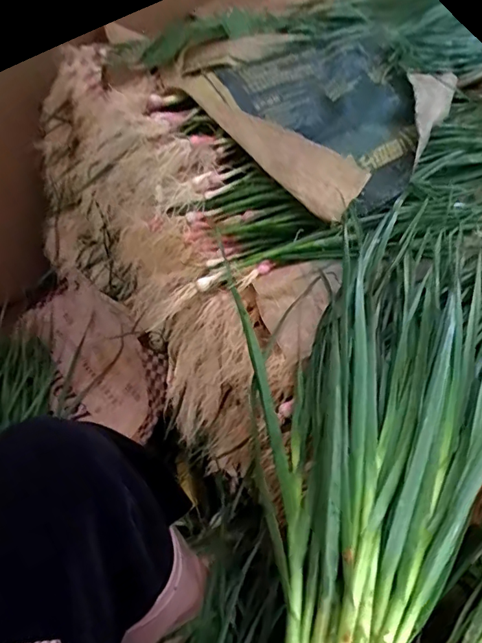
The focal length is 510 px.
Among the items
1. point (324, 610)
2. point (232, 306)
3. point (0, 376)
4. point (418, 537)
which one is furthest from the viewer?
point (0, 376)

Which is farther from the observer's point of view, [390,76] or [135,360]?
[135,360]

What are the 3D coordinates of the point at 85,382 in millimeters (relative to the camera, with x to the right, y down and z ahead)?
(-295, 115, 957)

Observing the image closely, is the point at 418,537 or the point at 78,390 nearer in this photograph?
the point at 418,537

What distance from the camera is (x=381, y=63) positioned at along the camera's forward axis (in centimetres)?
71.8

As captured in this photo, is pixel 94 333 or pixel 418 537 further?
pixel 94 333

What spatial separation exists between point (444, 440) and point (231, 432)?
0.352 meters

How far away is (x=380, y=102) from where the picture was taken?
68.6 cm

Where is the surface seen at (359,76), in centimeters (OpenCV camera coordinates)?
(16.2, -33.7, 69.4)

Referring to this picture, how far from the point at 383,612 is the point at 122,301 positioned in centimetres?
76.4

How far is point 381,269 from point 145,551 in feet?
1.336

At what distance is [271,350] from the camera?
567 millimetres

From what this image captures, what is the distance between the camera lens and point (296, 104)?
68.3 centimetres

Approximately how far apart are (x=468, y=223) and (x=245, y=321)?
0.335 meters

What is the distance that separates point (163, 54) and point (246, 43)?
0.413ft

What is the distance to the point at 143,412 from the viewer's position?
2.716 feet

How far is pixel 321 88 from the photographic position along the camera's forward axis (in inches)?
27.19

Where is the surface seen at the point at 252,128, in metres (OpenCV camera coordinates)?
(0.016, -0.255, 0.667)

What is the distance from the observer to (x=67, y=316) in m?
1.061

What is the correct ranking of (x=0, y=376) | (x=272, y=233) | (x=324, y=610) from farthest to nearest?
(x=0, y=376) → (x=272, y=233) → (x=324, y=610)

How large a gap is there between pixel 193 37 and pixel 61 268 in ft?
1.943

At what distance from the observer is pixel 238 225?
0.665m

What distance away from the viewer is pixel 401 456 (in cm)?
38.9
